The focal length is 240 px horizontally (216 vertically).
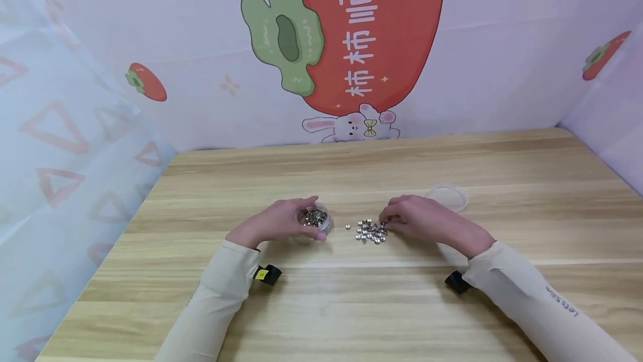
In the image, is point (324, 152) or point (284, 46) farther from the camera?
point (324, 152)

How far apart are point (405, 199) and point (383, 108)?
275 mm

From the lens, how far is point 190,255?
446mm

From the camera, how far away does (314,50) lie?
0.444 metres

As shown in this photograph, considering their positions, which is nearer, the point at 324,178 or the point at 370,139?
the point at 324,178

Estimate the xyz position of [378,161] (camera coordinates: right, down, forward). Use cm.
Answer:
(11.9, -5.1, 55.2)

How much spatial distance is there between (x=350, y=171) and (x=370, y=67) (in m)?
0.240

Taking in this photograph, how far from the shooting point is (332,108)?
0.550 metres

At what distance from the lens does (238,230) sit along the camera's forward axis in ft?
1.115

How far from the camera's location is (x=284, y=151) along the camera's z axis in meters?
0.620

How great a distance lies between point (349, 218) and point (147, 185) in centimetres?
52.5

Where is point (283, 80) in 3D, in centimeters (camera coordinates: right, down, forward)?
(-9.2, -23.4, 49.5)

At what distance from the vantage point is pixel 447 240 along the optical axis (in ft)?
1.046

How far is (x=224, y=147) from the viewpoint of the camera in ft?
2.115

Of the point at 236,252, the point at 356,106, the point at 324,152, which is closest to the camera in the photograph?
the point at 236,252

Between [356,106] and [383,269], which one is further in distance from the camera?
[356,106]

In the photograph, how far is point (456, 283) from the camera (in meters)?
0.336

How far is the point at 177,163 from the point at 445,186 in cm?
65.5

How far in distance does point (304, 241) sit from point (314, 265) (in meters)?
0.053

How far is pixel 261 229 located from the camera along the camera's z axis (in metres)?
0.344

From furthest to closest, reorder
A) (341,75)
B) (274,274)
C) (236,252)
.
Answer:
(341,75) > (274,274) > (236,252)

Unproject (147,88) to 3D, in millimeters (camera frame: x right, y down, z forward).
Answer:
(-395, -227, 520)

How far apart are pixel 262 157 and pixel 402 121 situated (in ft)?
1.185
